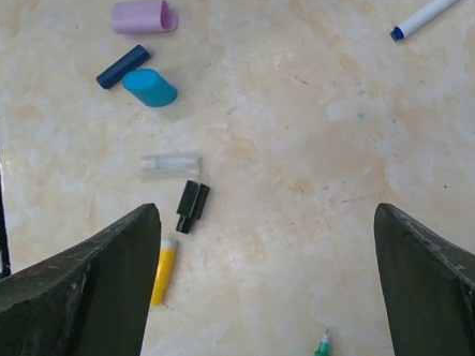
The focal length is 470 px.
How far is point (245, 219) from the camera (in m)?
0.30
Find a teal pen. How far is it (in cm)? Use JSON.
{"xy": [322, 355], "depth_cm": 26.2}
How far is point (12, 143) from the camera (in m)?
0.34
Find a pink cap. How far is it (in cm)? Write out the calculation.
Pixel: (138, 17)
Edges: (110, 20), (174, 14)
Apparent size = sqrt((174 - 110)^2 + (20 - 14)^2) = 64 px
Real size: about 4.5 cm
Depth = focal length * real size / apparent size = 470 * 4.5 / 64 = 33.0 cm
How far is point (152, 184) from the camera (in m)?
0.31
